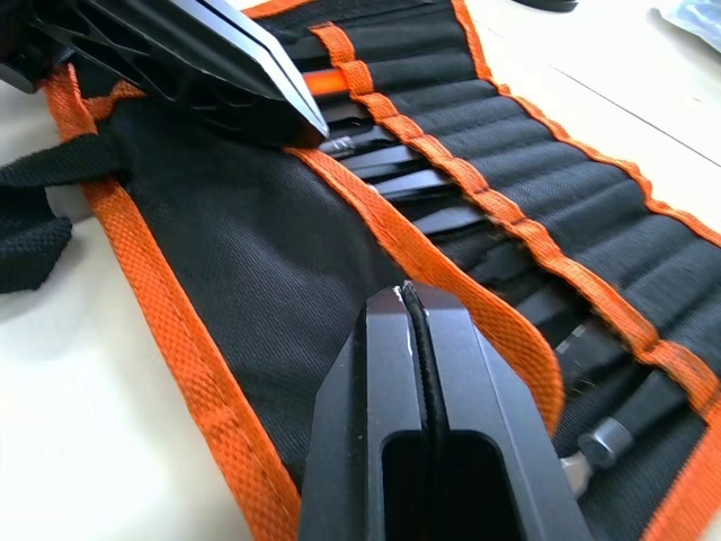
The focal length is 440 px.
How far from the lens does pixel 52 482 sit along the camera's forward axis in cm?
8.2

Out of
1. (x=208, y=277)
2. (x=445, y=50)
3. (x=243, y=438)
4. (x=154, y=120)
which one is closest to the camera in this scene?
(x=243, y=438)

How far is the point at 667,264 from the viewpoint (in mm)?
134

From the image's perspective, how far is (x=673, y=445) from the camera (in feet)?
0.307

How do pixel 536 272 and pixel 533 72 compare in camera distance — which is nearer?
pixel 536 272

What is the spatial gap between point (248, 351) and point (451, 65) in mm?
155

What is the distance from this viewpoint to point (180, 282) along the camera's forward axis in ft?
0.339

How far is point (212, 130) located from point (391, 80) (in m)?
0.077

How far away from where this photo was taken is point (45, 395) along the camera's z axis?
91 mm

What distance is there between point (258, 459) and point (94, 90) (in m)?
0.118

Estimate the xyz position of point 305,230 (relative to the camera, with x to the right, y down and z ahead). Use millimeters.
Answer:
(-15, -10, 118)

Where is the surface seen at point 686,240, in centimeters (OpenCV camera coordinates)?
(10.6, -0.9, 14.2)

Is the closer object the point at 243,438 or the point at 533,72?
the point at 243,438

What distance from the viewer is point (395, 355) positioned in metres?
0.067

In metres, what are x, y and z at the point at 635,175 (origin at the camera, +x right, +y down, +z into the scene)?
(0.101, -0.034, 0.160)

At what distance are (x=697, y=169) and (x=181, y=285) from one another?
0.210m

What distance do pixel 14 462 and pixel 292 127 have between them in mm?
100

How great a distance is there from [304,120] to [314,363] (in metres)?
0.069

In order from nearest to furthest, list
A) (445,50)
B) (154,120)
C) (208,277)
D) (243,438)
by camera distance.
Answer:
(243,438) < (208,277) < (154,120) < (445,50)

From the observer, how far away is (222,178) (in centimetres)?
12.4

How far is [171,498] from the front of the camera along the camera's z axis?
0.081 metres

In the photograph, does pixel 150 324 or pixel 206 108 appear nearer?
pixel 150 324

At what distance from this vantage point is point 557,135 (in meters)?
0.177
